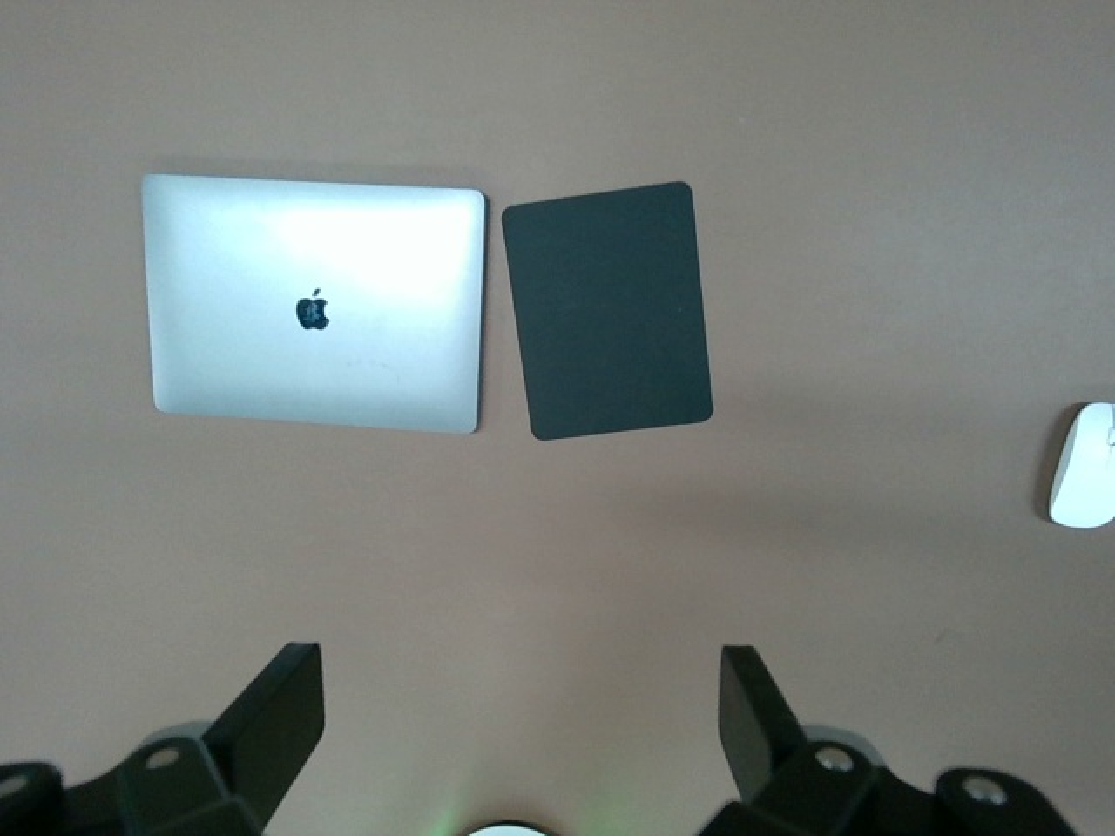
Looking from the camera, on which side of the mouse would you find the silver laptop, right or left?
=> Left
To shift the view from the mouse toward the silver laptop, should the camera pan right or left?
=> Left
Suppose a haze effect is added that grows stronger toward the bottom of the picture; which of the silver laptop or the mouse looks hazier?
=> The mouse
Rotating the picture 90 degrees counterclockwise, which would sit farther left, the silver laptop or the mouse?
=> The silver laptop
